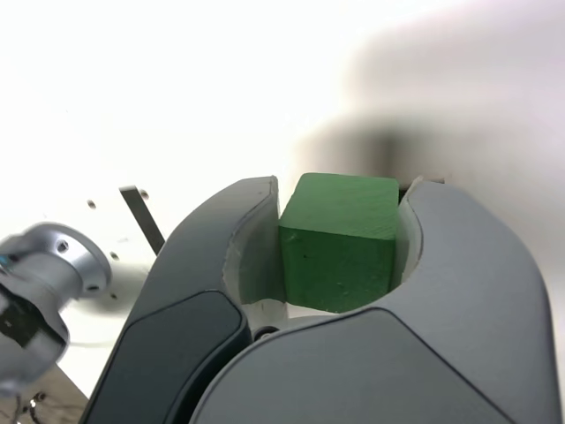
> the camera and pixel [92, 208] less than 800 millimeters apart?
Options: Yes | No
Yes
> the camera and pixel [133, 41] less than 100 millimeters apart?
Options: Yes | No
No
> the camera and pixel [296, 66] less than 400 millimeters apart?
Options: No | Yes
Yes
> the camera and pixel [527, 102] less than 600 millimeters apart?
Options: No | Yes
Yes
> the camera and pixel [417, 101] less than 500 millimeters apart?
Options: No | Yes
Yes
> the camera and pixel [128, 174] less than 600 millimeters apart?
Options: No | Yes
Yes
